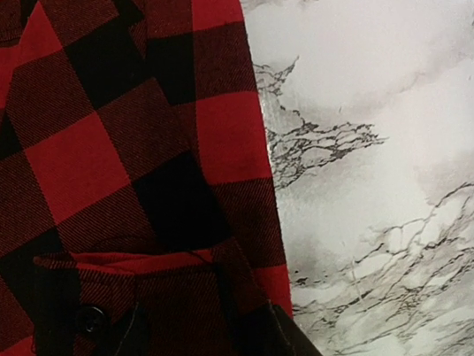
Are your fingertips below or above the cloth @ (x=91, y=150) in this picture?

Below

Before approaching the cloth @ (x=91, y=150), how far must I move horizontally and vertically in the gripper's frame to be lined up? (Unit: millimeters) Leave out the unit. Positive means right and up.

-49, 41

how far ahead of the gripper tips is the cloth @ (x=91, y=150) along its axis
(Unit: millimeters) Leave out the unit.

54

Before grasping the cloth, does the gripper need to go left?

Yes

